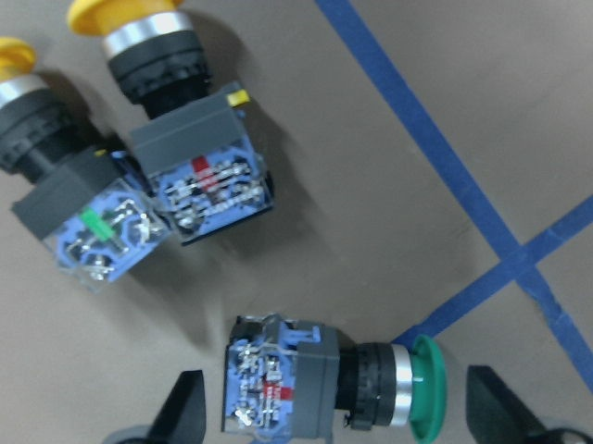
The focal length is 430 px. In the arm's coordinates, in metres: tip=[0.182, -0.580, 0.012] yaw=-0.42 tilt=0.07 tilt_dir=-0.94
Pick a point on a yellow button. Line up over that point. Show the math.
Yellow button: pixel (17, 55)
Where the gripper would land: (332, 377)
Gap right in the image ~ -0.098 m
Gap up in the image ~ 0.115 m
Image right, in the arm's axes = (cos(yaw), sin(yaw)) = (cos(-0.42), sin(-0.42)) = (0.913, -0.408)
Image up, in the arm's axes = (-sin(yaw), cos(yaw)) = (0.408, 0.913)
Move = gap right * image right + gap up * image up = -0.098 * (0.913, -0.408) + 0.115 * (0.408, 0.913) = (-0.043, 0.145) m
New position = tip + move = (0.182, -0.580) + (-0.043, 0.145) = (0.139, -0.435) m
Distance to move = sqrt((-0.043)**2 + 0.145**2) = 0.151 m
Lined up before moving (within 0.02 m)? 0.151 >= 0.02, so no
